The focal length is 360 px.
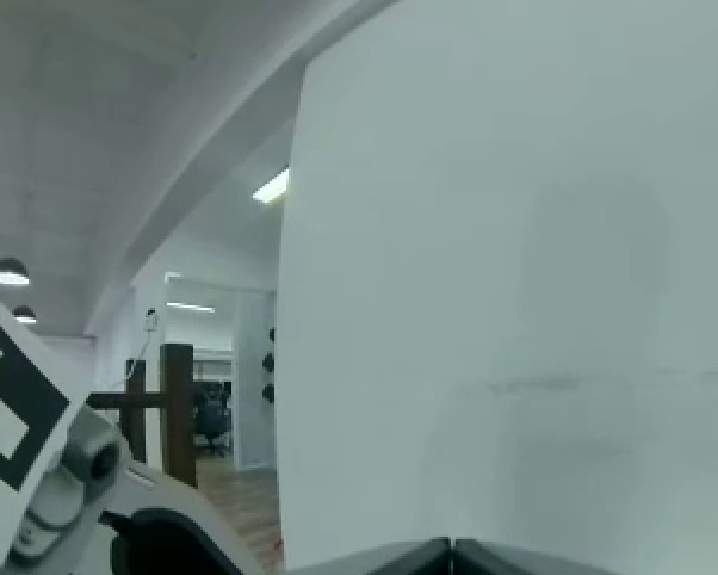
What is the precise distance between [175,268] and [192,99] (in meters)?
2.270

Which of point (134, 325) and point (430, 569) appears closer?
point (430, 569)

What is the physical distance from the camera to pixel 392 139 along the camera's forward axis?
77.7 centimetres

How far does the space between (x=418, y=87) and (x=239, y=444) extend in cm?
449.2

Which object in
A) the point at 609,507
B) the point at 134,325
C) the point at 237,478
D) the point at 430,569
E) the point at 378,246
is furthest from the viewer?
the point at 237,478

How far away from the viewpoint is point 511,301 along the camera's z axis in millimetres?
505

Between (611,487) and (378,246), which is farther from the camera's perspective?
(378,246)

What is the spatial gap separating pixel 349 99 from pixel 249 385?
4.056 meters

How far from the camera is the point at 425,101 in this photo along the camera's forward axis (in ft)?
2.394

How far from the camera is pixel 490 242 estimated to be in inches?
21.78

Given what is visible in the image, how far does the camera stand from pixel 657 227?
1.214 feet

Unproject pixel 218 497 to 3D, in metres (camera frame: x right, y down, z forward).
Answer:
(-1.584, 2.096, 3.417)

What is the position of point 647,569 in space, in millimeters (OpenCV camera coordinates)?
(352, 355, 269)

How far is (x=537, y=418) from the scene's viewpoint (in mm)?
435

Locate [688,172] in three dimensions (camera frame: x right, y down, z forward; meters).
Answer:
(0.417, -0.178, 0.350)

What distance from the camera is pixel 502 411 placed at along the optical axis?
478 millimetres

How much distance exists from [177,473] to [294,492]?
1.167 metres

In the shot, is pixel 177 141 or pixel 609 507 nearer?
pixel 609 507

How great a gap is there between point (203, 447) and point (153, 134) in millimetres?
3979

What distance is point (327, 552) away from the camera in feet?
2.306

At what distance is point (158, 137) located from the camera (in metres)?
2.611

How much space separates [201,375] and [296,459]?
171.87 inches

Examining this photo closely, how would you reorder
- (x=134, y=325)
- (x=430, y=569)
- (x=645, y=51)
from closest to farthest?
(x=430, y=569) → (x=645, y=51) → (x=134, y=325)
